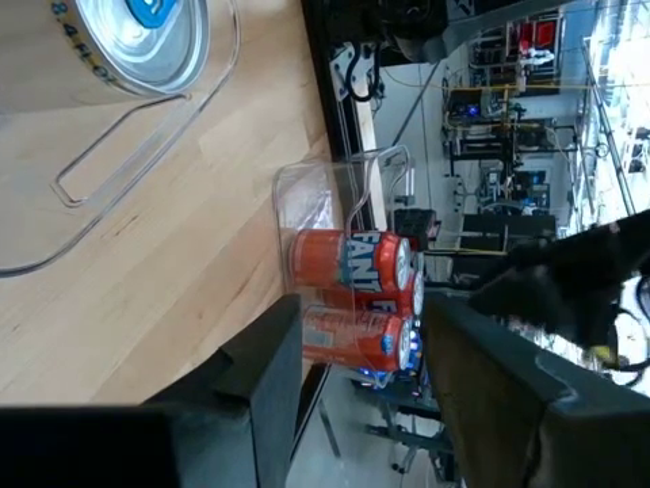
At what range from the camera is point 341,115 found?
58.0 cm

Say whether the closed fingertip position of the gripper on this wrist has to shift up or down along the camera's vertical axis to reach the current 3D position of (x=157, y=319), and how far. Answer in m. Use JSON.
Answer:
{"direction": "down", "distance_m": 0.037}

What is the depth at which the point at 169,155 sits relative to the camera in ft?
1.064

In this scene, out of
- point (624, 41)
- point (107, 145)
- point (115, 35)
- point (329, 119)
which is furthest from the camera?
point (624, 41)

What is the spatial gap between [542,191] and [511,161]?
0.414 m

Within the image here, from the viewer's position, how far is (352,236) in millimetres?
473

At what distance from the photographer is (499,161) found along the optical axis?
165.75 inches

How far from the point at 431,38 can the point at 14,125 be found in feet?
1.272

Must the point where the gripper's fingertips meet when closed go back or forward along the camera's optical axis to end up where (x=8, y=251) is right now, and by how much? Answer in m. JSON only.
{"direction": "forward", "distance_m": 0.113}

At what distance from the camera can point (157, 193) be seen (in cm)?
31.5

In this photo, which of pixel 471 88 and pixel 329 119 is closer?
pixel 329 119

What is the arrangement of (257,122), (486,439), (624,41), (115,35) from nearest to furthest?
(486,439) < (115,35) < (257,122) < (624,41)

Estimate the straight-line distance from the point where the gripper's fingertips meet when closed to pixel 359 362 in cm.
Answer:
38.1

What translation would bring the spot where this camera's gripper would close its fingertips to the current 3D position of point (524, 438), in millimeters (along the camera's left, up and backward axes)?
(-21, -9, 46)

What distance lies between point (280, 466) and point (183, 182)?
29.0 cm

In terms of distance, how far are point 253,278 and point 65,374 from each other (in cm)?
20.6

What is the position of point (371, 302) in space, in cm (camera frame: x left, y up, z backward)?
(-5.1, -6.4, -48.5)

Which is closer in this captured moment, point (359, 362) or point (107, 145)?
point (107, 145)

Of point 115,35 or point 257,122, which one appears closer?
point 115,35

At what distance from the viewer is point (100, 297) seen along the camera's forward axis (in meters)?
0.275

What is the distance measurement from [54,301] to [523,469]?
25.9 cm

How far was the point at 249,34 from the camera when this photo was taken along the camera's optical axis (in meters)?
0.410

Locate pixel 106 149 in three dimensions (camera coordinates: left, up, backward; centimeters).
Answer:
(13.7, 5.9, -27.3)

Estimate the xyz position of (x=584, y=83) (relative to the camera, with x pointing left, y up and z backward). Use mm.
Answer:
(-2342, 1450, -4018)

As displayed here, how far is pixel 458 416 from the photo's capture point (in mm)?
86

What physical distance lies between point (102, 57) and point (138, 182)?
19.7 centimetres

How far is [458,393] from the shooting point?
8.6 centimetres
